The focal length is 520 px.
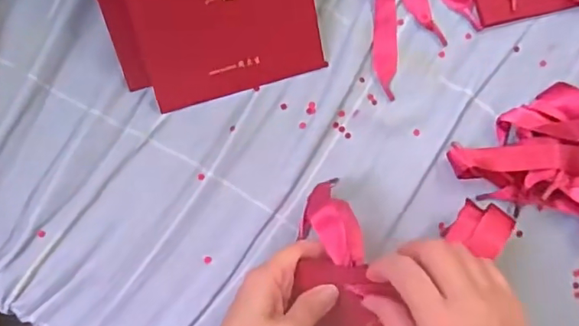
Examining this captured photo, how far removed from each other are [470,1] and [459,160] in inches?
5.39

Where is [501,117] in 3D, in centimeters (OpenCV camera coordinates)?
(16.5, -3.6, 43.7)

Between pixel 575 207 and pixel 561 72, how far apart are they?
0.362ft

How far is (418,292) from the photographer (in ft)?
0.997

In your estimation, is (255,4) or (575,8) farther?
(575,8)

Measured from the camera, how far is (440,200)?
1.402ft

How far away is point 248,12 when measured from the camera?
0.401m

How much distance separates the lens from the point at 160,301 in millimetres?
393

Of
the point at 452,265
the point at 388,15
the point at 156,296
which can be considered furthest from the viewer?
the point at 388,15

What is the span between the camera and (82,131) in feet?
1.317

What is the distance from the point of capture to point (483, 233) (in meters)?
0.372

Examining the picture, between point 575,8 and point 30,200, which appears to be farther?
point 575,8

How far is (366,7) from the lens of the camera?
0.441 metres

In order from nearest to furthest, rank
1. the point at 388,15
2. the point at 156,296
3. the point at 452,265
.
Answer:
the point at 452,265 → the point at 156,296 → the point at 388,15

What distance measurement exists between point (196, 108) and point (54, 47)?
0.430ft

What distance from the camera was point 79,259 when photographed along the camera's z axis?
1.282 ft

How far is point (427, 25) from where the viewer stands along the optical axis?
44.8 cm

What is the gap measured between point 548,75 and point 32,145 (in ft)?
1.388

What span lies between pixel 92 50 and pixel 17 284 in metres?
0.200

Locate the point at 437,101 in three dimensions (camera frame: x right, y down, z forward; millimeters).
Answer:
(117, -50, 438)

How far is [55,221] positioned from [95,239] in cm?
3.6

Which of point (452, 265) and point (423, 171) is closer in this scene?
point (452, 265)

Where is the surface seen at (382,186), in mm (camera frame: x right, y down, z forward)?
(72, 19, 427)
